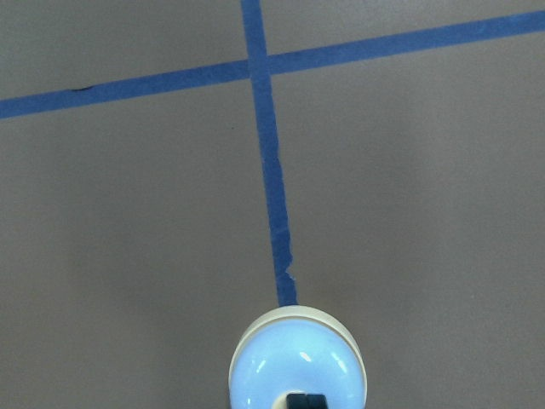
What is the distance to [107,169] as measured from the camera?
0.686ft

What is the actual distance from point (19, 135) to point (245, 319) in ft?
0.519

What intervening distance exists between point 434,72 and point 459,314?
11.9cm

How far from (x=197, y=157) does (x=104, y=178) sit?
2.04 inches

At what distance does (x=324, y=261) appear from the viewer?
7.77 inches

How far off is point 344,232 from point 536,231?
0.298 feet

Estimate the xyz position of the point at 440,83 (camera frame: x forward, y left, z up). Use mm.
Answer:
(191, -82, 58)

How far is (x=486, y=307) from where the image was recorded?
0.190 metres

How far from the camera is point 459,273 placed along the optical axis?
0.192 meters

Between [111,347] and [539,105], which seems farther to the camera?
[111,347]

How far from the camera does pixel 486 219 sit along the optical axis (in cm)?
19.0

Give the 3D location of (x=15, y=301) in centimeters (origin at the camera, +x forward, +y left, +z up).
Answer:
(21.4, 14.1, -5.4)

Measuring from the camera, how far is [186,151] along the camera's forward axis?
0.205 metres

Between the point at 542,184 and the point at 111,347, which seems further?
the point at 111,347

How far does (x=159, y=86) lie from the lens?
205 millimetres

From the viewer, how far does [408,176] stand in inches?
7.62

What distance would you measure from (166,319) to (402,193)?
5.38 inches

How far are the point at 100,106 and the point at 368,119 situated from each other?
0.140 meters

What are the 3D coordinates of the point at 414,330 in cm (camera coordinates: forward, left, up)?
(19.4, -7.0, -6.3)

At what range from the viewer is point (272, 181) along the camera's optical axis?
0.200 m
